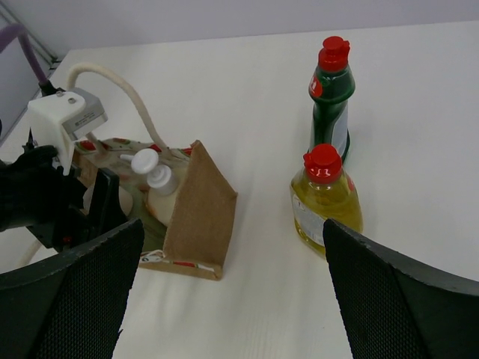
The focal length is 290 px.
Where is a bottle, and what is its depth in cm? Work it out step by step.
Location: (331, 85)
Opposite edges: (311, 95), (347, 99)
Apparent size = √((347 - 311)² + (99 - 95)²) = 36 px
Physical size ≈ 4.0 cm
Distance from the camera = focal length · physical size / apparent size = 290 · 4.0 / 36 = 32.2 cm
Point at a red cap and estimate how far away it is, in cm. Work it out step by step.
Location: (323, 164)
Opposite edges: (314, 147), (331, 181)
Apparent size = √((331 - 314)² + (181 - 147)²) = 38 px
Physical size ≈ 3.2 cm
Distance from the camera = focal length · physical size / apparent size = 290 · 3.2 / 38 = 24.4 cm
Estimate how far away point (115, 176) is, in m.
0.27
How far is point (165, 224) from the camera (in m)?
0.35
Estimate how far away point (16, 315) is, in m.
0.06
